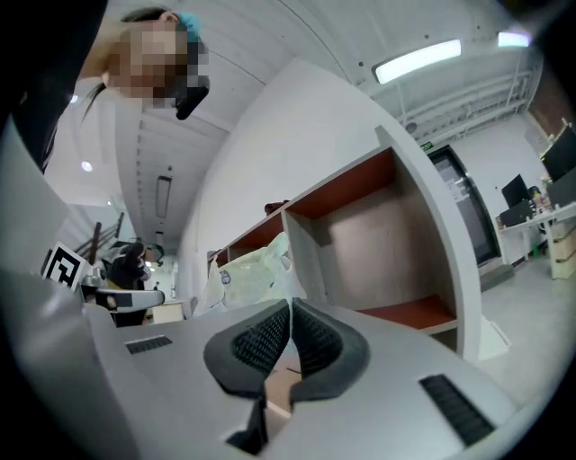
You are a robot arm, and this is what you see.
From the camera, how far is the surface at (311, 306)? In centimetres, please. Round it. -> 9 centimetres
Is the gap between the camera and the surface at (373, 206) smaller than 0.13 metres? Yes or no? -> no
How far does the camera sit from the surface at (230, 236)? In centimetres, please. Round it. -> 84 centimetres
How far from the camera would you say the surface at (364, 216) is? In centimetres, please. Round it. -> 31 centimetres
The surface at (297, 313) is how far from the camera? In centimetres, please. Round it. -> 10 centimetres
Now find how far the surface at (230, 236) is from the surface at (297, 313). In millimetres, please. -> 834 millimetres
